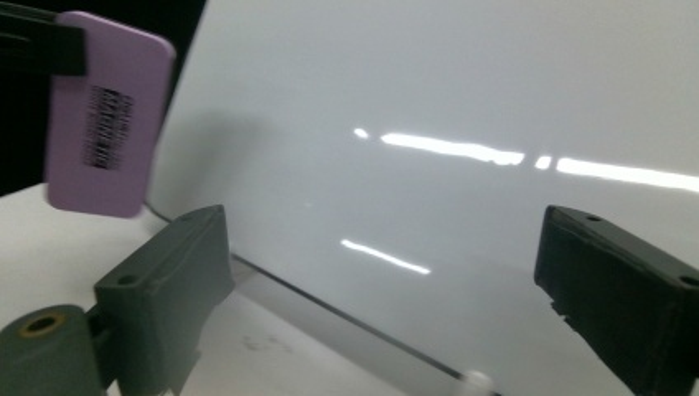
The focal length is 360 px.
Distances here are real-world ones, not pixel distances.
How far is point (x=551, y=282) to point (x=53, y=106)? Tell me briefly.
The distance from point (x=551, y=282) to point (x=53, y=106) is 24 centimeters.
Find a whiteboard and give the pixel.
(x=460, y=165)
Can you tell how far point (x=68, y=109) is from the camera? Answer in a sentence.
The distance between the camera and point (x=68, y=109) comes out to 19 centimeters.
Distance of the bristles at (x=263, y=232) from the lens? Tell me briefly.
I can't tell, because I don't see any bristles.
